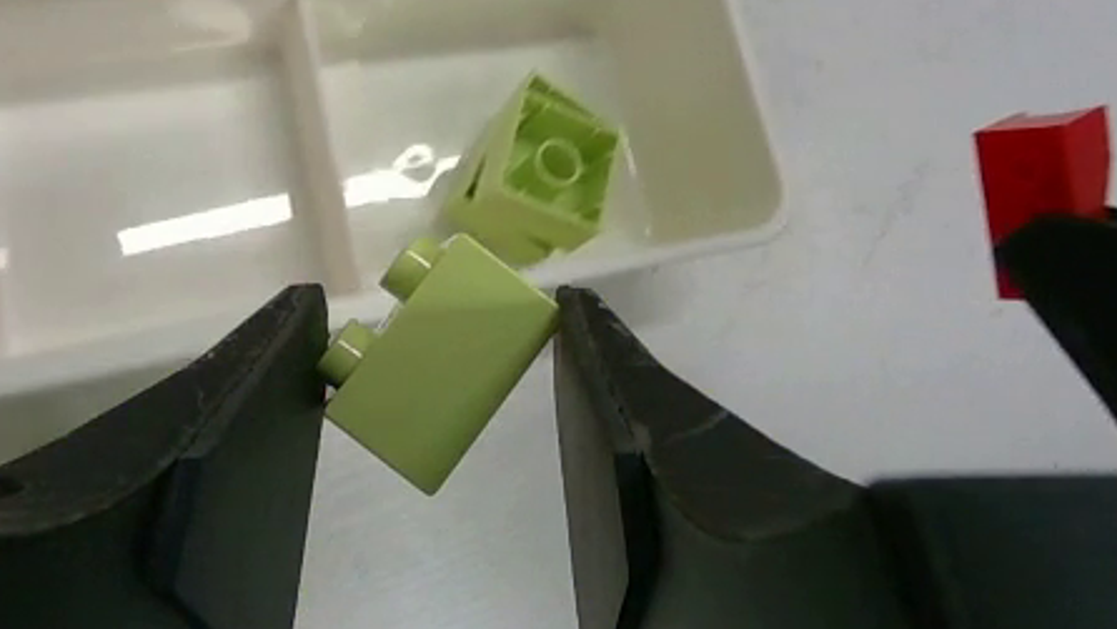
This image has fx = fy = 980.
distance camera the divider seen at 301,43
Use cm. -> Somewhere near 26.2 centimeters.
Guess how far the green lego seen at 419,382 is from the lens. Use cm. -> The camera is 13.5 centimeters from the green lego seen at 419,382.
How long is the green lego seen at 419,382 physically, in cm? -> Estimated 3.1 centimeters.
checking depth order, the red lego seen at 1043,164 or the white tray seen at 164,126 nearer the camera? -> The red lego.
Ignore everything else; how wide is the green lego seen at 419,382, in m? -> I'd put it at 0.019 meters.
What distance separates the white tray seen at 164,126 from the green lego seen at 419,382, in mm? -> I'd say 167 millimeters.
